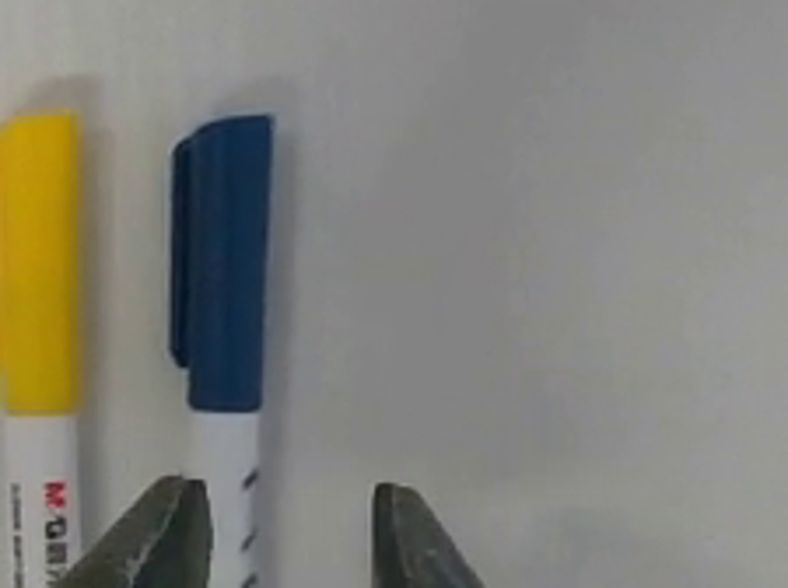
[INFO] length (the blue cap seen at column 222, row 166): 4.1 cm
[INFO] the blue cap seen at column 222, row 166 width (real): 1.3 cm
